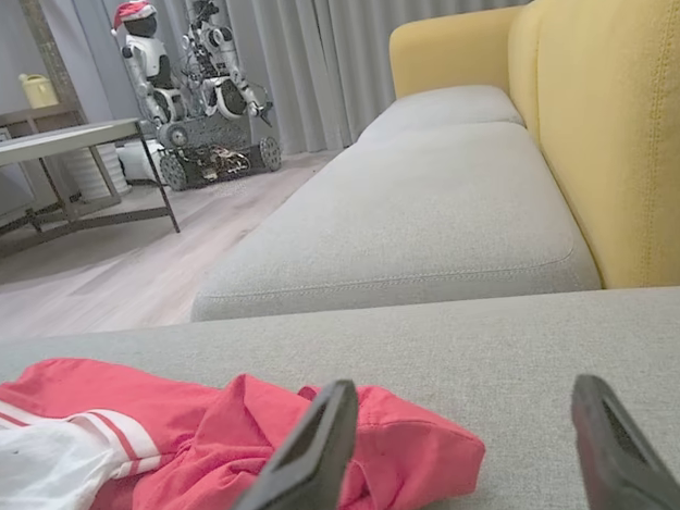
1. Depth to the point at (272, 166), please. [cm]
362.2
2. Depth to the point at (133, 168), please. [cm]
383.9
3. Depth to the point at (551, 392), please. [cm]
31.8
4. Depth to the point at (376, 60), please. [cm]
380.3
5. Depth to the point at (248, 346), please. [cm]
49.2
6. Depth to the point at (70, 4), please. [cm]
413.3
